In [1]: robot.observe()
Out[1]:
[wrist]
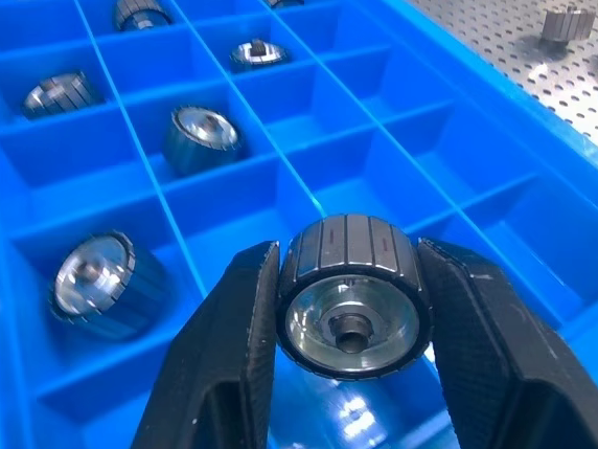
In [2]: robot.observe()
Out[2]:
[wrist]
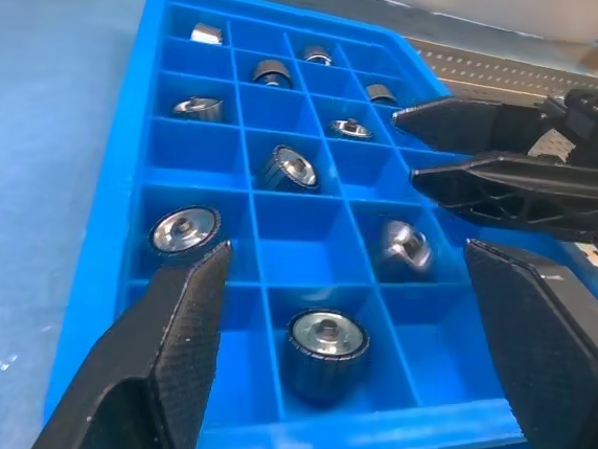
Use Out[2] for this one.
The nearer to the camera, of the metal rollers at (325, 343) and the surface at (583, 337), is the surface at (583, 337).
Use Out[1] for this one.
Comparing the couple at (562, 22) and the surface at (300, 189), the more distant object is the couple at (562, 22).
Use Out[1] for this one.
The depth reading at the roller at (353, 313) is nine centimetres.
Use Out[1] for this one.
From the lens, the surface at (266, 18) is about twenty-four centimetres away.
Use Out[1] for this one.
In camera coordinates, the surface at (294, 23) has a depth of twenty-five centimetres.
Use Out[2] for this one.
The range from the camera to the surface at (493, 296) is nine centimetres.
